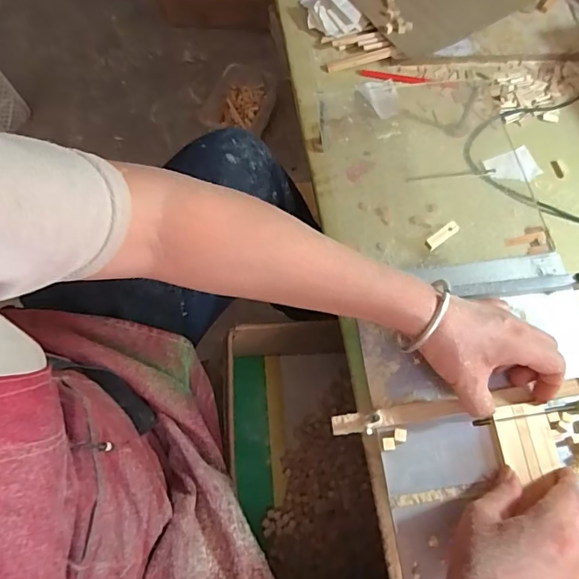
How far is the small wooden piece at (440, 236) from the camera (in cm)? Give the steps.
Edge pixels: (427, 247), (457, 223)
Physical span ≈ 4.1 cm
Span in the image = sqrt((457 - 427)^2 + (247 - 223)^2) = 38 px
Focal length ≈ 450 px
Depth = focal length * physical span / span in the image = 450 * 4.1 / 38 = 48.6 cm
